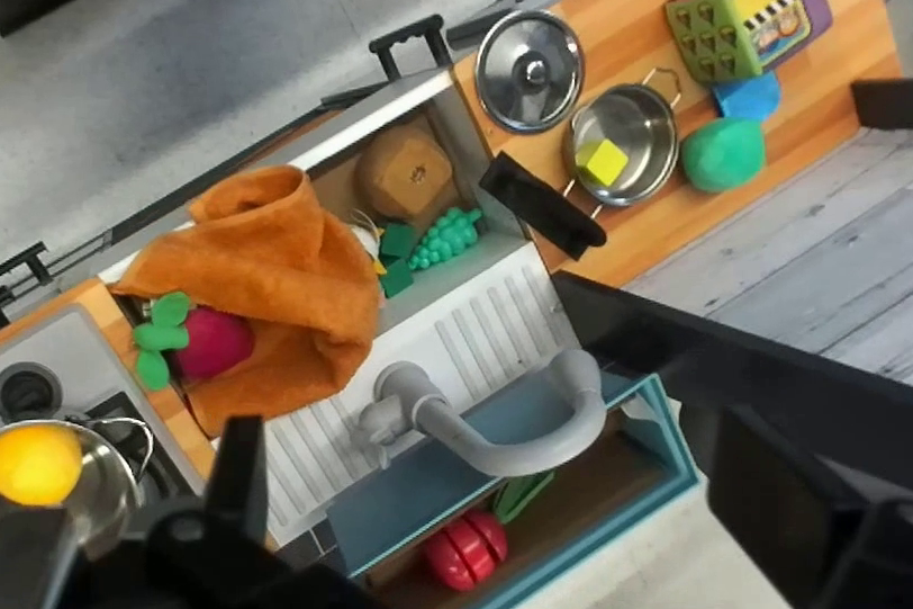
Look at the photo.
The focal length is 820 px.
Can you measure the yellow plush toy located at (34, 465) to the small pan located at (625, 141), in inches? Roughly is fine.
Roughly 20 in in a straight line.

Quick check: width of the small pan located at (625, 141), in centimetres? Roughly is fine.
Something like 9 cm.

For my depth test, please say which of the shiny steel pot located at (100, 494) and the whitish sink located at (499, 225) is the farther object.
That's the whitish sink.

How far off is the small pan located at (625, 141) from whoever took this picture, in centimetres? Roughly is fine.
The small pan located at (625, 141) sits about 68 cm away.

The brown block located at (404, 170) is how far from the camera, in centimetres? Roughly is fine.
About 69 cm from the camera.

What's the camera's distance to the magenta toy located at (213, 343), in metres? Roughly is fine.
0.66 m.

